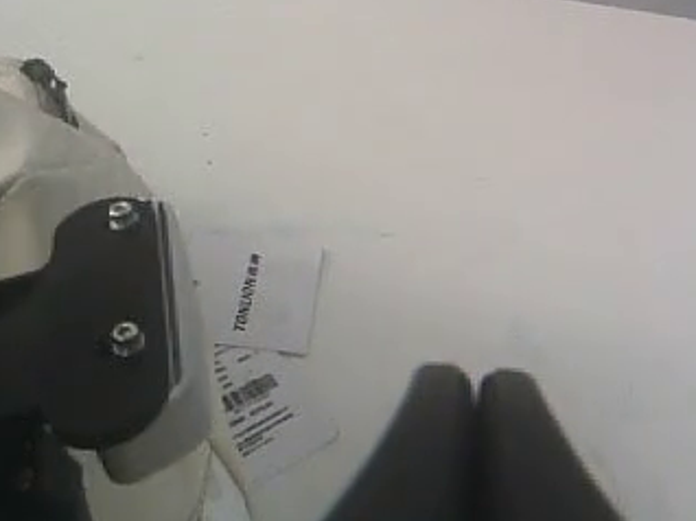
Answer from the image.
- depth reading for pixel <646, 14> (inches): 29.1
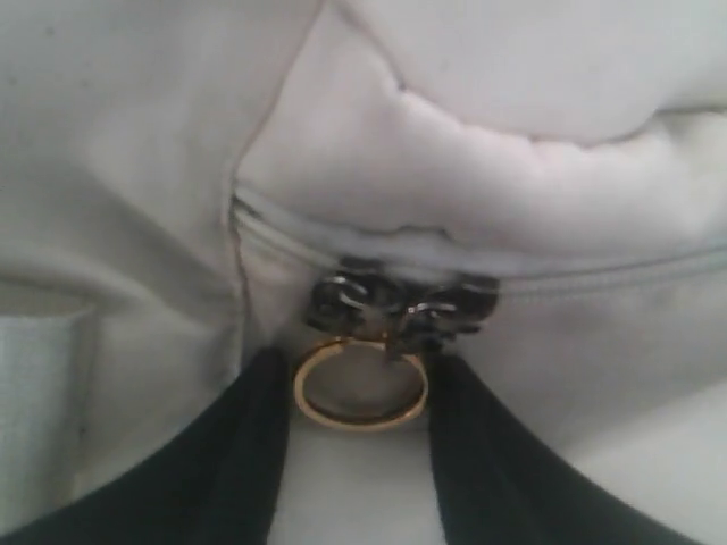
- depth reading for pixel <150, 59> (inches): 3.3
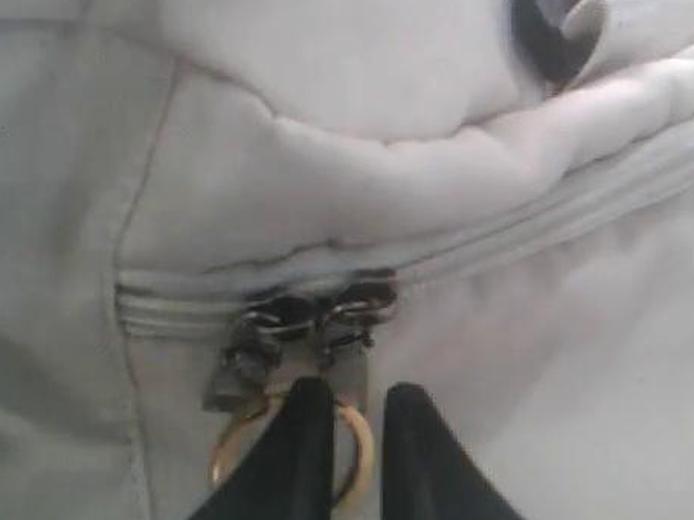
- depth reading for pixel <388, 444> (inches): 4.2
